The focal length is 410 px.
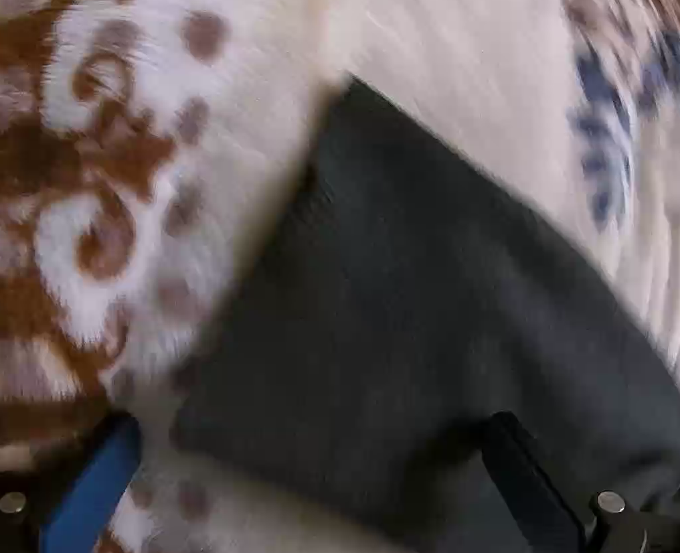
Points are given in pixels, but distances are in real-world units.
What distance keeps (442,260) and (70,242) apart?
90 mm

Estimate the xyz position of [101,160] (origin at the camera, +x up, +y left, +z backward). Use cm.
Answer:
(2.4, 4.8, -7.1)

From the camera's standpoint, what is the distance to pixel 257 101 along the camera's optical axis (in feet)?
0.27

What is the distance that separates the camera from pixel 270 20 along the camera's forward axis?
7.8cm

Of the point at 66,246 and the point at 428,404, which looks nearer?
the point at 66,246

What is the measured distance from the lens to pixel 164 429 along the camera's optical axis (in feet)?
0.28

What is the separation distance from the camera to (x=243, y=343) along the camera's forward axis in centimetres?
9.0

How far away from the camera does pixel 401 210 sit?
10.1 centimetres

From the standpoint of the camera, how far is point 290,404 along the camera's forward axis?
9.5cm

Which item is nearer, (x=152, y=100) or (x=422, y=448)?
(x=152, y=100)

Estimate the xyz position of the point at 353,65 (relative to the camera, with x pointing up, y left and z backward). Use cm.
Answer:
(5.2, -0.4, -9.1)

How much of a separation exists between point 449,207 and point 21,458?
127 millimetres

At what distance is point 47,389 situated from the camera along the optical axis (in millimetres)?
71

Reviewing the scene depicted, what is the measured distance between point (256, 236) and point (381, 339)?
40 mm

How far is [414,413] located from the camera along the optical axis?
10.7 cm

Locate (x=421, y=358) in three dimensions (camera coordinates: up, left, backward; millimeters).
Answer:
(-22, -22, -106)

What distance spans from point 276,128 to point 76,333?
0.207 feet

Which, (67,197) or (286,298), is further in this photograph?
(286,298)

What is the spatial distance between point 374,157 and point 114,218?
62 mm

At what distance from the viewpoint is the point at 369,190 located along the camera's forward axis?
0.318 ft
